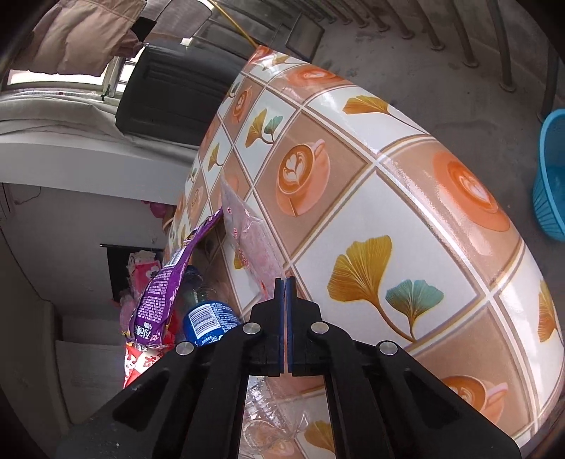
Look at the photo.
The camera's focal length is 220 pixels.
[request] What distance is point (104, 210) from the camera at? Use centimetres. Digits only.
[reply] 152.6
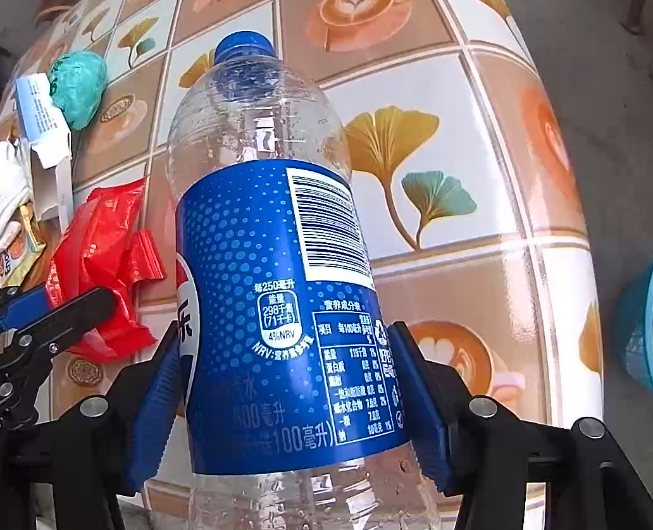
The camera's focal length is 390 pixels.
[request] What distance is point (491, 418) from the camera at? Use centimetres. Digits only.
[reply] 7.1
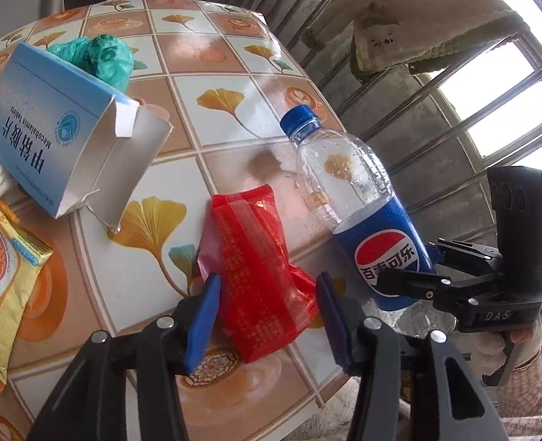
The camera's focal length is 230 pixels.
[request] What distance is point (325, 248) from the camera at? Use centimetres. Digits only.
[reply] 18.6
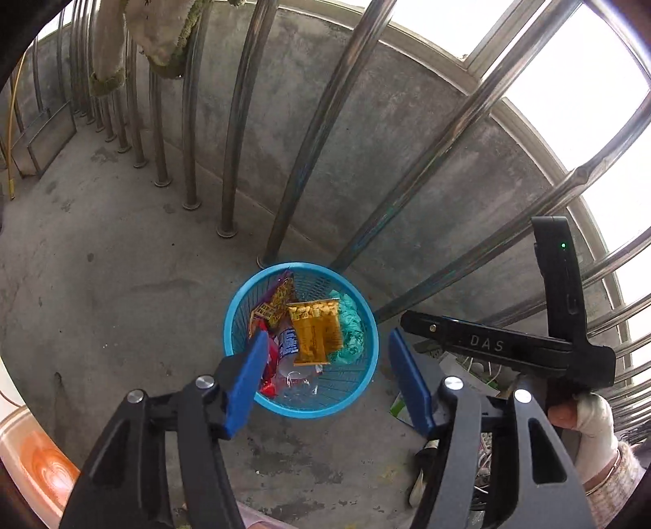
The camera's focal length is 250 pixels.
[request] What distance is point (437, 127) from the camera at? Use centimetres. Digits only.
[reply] 33.9
